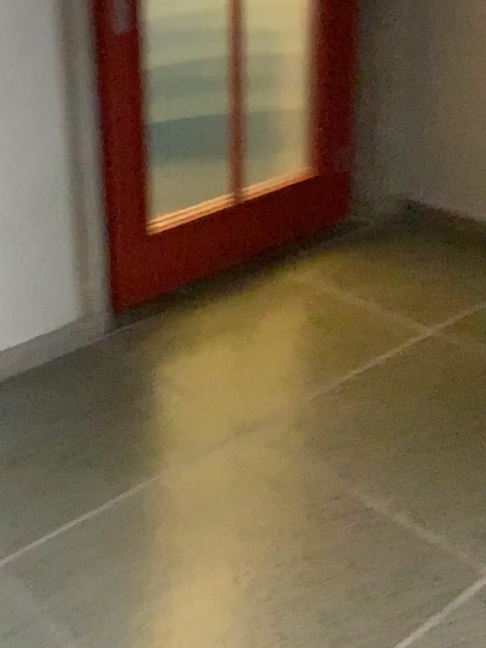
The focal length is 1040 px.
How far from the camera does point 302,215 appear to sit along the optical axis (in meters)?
3.58

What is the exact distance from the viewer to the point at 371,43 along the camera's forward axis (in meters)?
3.51

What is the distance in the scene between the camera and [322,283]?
3.33 meters

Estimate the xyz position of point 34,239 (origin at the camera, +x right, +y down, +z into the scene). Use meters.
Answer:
(-0.56, -0.22, 2.76)

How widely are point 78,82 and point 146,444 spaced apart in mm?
945

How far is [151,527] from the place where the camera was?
2.26 m

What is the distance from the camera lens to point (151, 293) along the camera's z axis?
10.4 feet

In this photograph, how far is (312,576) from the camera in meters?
2.13

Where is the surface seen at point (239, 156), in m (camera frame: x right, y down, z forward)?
(-0.01, -0.54, 3.32)

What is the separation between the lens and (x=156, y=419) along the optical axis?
2630 millimetres

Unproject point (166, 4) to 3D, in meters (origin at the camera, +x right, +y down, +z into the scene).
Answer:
(-0.22, -0.91, 2.88)

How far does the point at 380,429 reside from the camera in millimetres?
2596

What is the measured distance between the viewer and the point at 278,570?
7.03 ft
